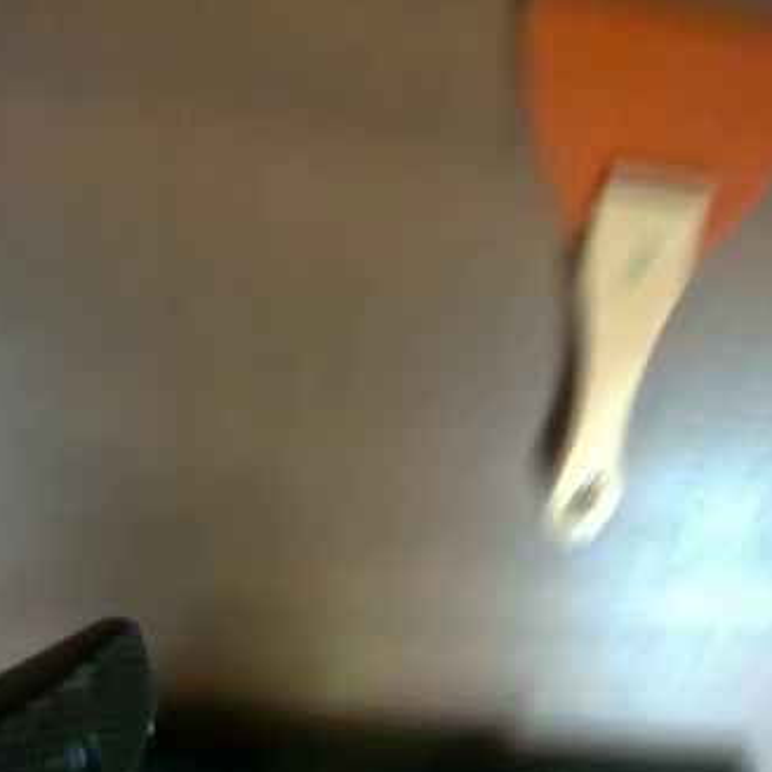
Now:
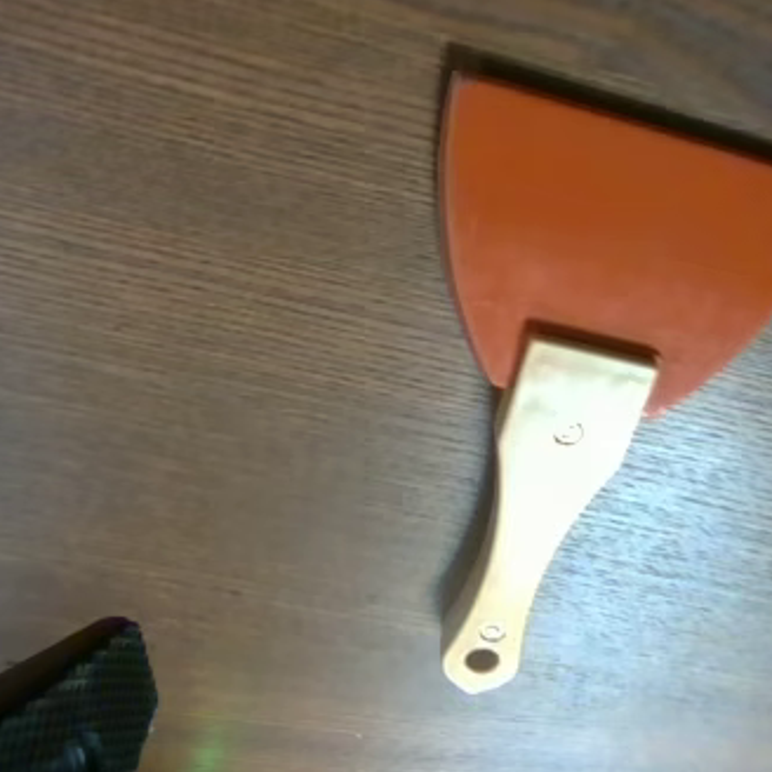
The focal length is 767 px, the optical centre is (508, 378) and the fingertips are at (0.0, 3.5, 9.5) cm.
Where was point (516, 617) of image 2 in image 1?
[612, 448]
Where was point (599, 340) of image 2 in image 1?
[658, 181]
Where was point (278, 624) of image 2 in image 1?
[395, 498]
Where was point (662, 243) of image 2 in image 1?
[699, 96]
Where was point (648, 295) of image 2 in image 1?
[692, 141]
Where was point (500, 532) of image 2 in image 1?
[588, 375]
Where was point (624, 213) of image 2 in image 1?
[667, 74]
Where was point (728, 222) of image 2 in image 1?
[747, 73]
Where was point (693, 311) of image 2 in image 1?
[729, 151]
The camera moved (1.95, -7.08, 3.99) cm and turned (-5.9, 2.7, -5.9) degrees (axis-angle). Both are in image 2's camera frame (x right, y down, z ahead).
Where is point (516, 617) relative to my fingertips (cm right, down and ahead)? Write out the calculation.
Same point in image 1: (612, 448)
Lens distortion: small
With the camera's turn undone = (612, 448) rotated by (5.9, -2.7, 5.9) degrees = (571, 377)
Disparity in y = 377 - 617 = -240 px
Pixels from centre = 377 - 378 = -1 px
Depth = (focal length * move down - pixels from centre * move ahead) / disparity = (767 * (-7.08) - (-1) * 3.99) / (-240) = (-5430.36 - (-3.99)) / (-240) = -5426.37 / (-240) = 22.6 cm
Right of the camera = (x - centre x) * depth / focal length = (516 - 508) * 22.6 / 767 = 0.2 cm
Down from the camera = (y - centre y) * depth / focal length = (617 - 378) * 22.6 / 767 = 7.0 cm
Offset = (right, down, depth) - fingertips = (0.2, 7.0, 22.6) - (0.0, 3.5, 9.5) = (0.2, 3.5, 13.1) cm
Between the fingers? no
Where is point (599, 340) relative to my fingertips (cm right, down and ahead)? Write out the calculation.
Same point in image 1: (658, 181)
Lens distortion: small
With the camera's turn undone = (658, 181) rotated by (5.9, -2.7, 5.9) degrees = (649, 112)
Disparity in y = 112 - 340 = -228 px
Pixels from centre = 112 - 378 = -266 px
Depth = (focal length * move down - pixels from centre * move ahead) / disparity = (767 * (-7.08) - (-266) * 3.99) / (-228) = (-5430.36 - (-1061.34)) / (-228) = -4369.02 / (-228) = 19.2 cm
Right of the camera = (x - centre x) * depth / focal length = (599 - 508) * 19.2 / 767 = 2.3 cm
Down from the camera = (y - centre y) * depth / focal length = (340 - 378) * 19.2 / 767 = -1.0 cm
Offset = (right, down, depth) - fingertips = (2.3, -1.0, 19.2) - (0.0, 3.5, 9.5) = (2.3, -4.5, 9.7) cm
Between the fingers? no
